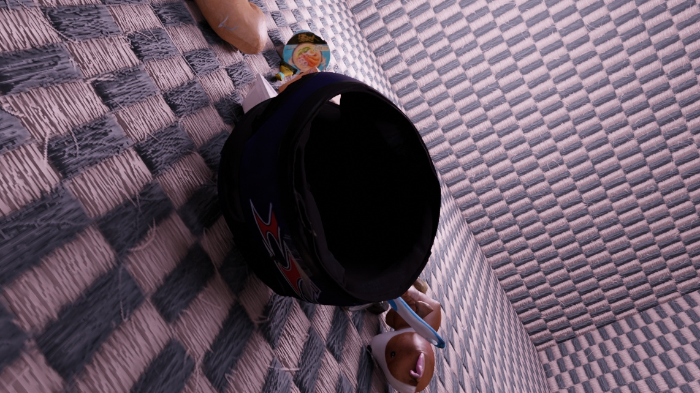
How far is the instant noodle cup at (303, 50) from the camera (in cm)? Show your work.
Opposite edges: (282, 52), (330, 52)
Actual span ≈ 11.6 cm
Span in the image = 330 - 282 = 48 px
Focal length ≈ 560 px
Depth = focal length * actual span / span in the image = 560 * 11.6 / 48 = 135.3 cm
